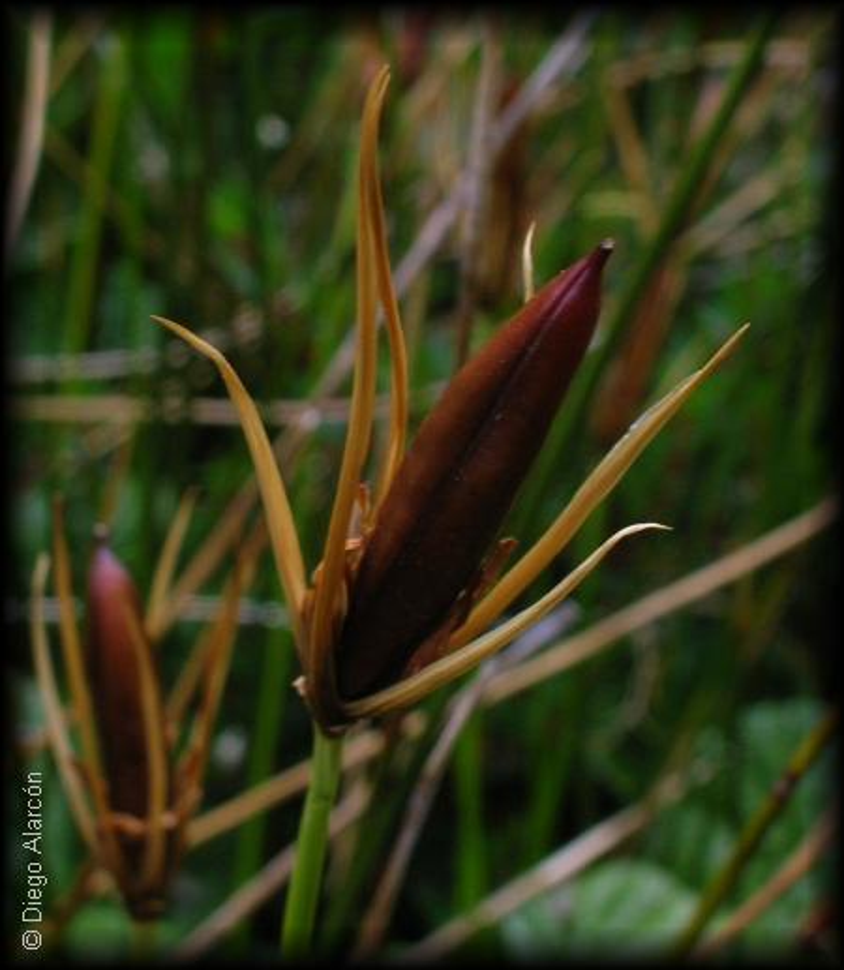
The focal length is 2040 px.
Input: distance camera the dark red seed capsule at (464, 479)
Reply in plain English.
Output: That's 7.7 cm.
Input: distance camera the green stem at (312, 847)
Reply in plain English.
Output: That's 8.0 cm.
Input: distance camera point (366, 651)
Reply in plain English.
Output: That's 8.0 cm.
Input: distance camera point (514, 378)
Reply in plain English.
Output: That's 7.4 cm.
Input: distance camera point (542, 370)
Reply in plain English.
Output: That's 7.4 cm.
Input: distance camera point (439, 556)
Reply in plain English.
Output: That's 7.8 cm.
